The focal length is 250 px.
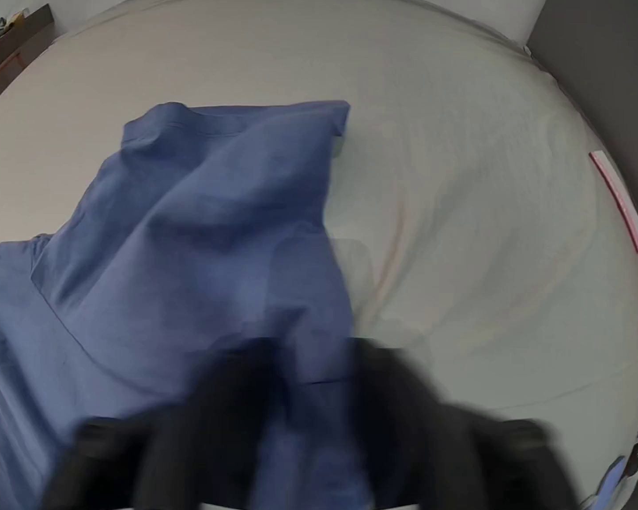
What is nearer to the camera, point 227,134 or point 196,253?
point 196,253

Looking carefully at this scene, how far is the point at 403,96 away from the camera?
7.93 inches

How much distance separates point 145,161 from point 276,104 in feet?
0.371

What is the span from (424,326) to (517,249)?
10.3 cm

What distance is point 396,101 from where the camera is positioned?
19.6 cm

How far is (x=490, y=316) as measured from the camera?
0.129 metres

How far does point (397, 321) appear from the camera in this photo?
125 mm

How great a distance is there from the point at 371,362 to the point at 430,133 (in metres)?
0.188

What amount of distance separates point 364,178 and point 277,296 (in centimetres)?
9.4

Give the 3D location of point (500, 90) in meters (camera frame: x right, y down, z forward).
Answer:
(0.279, -0.242, 0.257)

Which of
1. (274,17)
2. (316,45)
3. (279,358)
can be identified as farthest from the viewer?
(274,17)

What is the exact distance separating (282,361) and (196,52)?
0.339 m

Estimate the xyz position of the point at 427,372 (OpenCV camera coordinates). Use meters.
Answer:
(0.057, 0.062, 0.115)

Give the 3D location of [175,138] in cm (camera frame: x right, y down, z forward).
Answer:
(-8.9, -7.1, 12.7)

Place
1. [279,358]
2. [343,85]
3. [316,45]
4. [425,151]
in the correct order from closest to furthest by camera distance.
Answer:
[279,358], [425,151], [343,85], [316,45]

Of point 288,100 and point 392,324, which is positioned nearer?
point 392,324

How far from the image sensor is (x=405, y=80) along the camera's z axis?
0.710 feet

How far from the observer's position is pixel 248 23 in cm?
25.7

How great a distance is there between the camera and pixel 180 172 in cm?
12.9

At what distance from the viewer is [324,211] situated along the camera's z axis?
0.472 ft

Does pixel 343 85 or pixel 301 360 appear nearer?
pixel 301 360

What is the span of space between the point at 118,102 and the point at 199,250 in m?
0.226

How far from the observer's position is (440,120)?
0.193 meters
